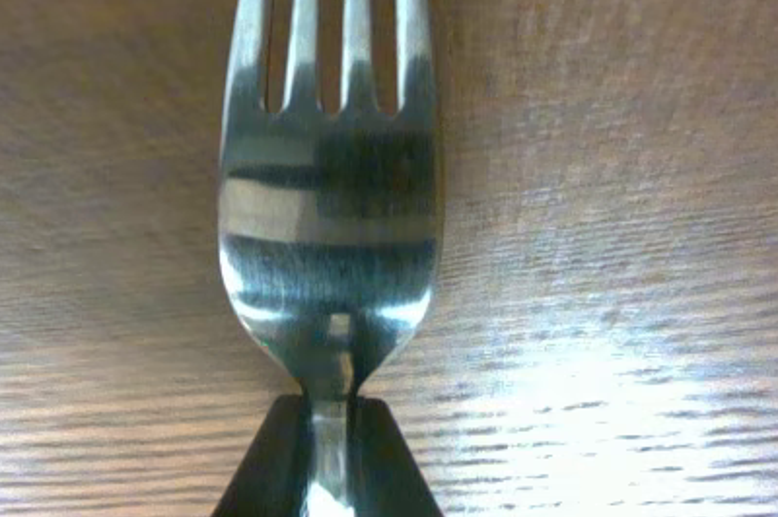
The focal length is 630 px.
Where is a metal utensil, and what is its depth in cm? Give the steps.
Position in the image: (327, 177)
Edge pixels: (219, 204), (437, 195)
Span in pixels = √((437 − 219)² + (204 − 195)²) = 218 px
Physical span ≈ 3.0 cm
Distance = focal length × physical span / span in pixels = 630 × 3.0 / 218 = 8.7 cm
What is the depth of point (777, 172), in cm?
9.0
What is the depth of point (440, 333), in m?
0.100
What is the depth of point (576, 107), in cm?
9.1
